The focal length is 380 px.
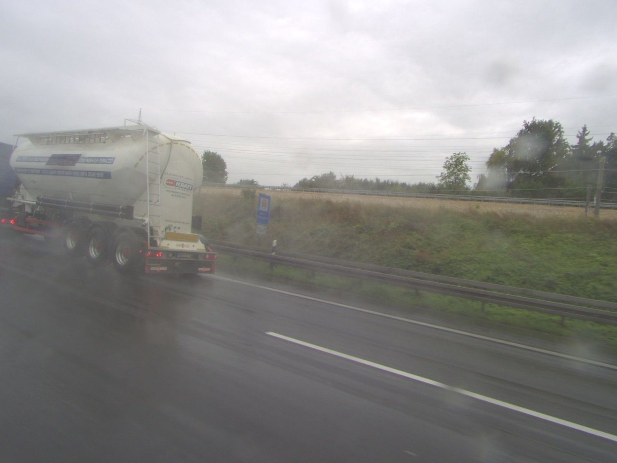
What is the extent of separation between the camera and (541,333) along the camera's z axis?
9353 millimetres

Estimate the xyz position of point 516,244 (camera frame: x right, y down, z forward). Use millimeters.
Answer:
(8683, 541, 15504)

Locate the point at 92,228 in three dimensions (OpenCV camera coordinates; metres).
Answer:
(-6.15, -0.07, 11.14)

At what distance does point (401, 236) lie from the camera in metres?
17.2

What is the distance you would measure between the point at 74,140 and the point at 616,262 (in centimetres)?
1837

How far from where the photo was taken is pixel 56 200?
1229cm

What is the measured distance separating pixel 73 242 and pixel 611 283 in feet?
54.4

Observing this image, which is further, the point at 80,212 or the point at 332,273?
the point at 332,273

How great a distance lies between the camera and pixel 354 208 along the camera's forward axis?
22001mm

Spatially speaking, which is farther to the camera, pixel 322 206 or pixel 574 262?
pixel 322 206

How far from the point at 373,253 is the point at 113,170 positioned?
10.5 m

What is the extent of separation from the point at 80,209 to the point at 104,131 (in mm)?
2448

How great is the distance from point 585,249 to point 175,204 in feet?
47.2

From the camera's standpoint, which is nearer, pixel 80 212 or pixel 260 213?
pixel 80 212

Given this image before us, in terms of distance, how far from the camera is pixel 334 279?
51.9 feet

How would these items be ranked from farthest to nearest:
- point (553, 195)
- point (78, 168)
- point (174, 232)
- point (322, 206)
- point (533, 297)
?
point (553, 195)
point (322, 206)
point (533, 297)
point (78, 168)
point (174, 232)

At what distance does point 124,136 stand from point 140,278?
3.87 metres

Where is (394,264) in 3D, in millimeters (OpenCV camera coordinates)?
(3507, 1313, 15311)

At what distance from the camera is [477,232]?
1693 centimetres

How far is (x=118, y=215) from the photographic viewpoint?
10012mm

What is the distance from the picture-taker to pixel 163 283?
942 cm

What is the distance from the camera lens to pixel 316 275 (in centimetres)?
1625

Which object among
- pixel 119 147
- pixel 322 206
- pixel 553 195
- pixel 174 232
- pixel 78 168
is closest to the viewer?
pixel 174 232
